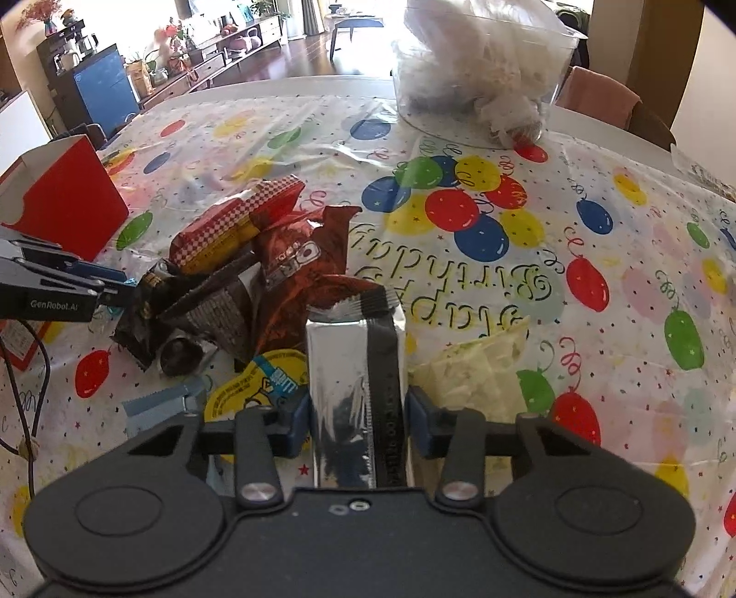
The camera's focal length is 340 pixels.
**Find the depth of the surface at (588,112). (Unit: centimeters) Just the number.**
48.3

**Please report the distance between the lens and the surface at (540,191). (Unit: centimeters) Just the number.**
27.2

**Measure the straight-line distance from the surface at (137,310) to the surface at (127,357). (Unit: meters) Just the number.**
0.042

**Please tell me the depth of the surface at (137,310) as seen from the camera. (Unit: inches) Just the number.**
7.5

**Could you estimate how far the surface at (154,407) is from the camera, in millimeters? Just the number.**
161

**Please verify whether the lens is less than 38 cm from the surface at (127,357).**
yes

